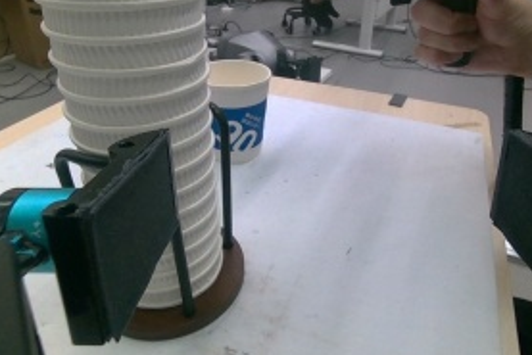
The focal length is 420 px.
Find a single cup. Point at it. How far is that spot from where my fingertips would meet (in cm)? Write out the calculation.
Where the fingertips would meet: pixel (333, 175), depth: about 11.4 cm
Single cup: pixel (239, 110), depth: about 40.5 cm
Ahead = object depth - fingertip depth = 40.5 - 11.4 = 29.1 cm
Right of the fingertips: about -6.7 cm
Down from the fingertips: about -4.4 cm
Distance = sqrt(ahead^2 + right^2 + down^2) = sqrt(29.1^2 + (-6.7)^2 + (-4.4)^2) = 30.2 cm
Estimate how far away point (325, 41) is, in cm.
295.6
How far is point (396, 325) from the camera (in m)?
0.281
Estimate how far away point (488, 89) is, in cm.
232.8
